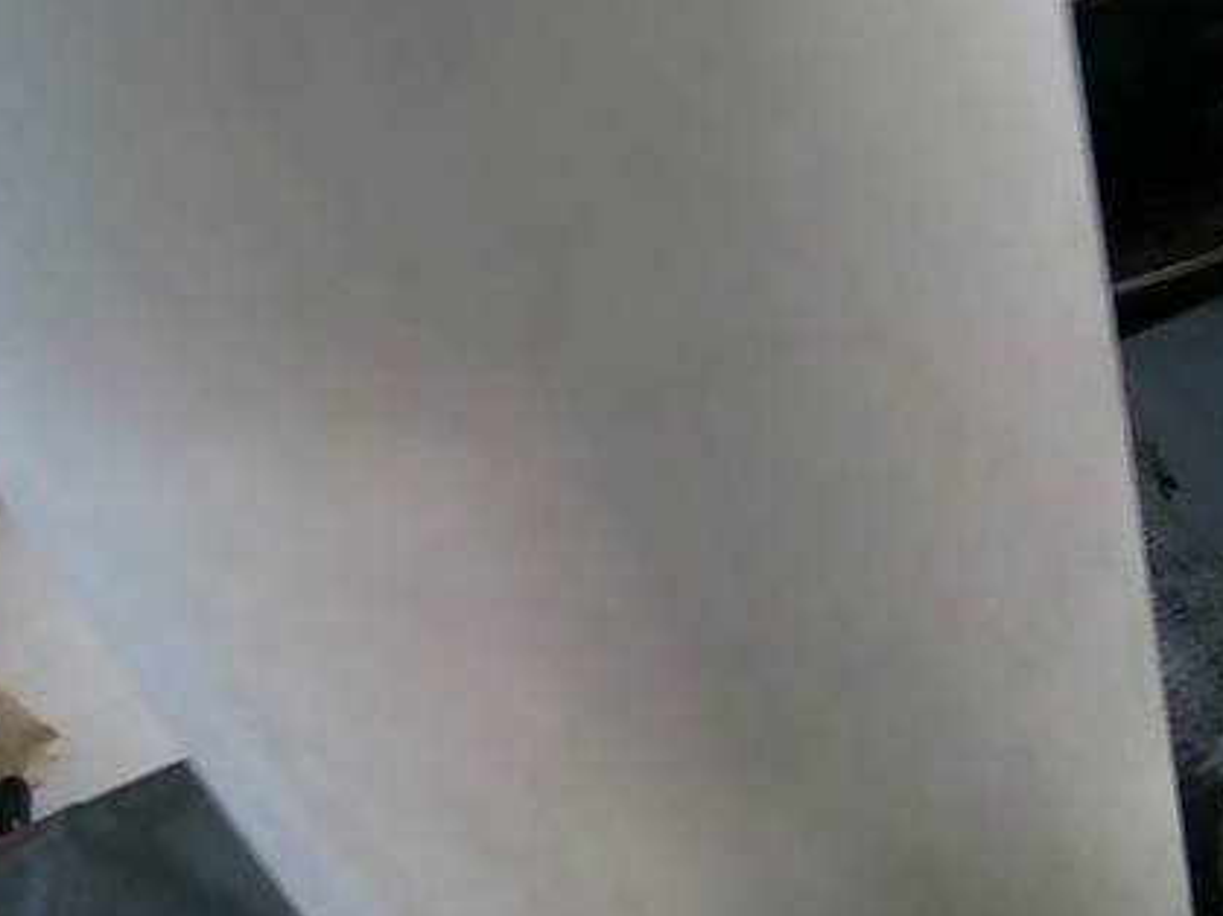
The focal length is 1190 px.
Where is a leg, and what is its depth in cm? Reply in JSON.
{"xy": [556, 433], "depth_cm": 4.9}
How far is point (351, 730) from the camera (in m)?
0.057
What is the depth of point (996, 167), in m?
0.052
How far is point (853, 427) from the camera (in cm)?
5.3
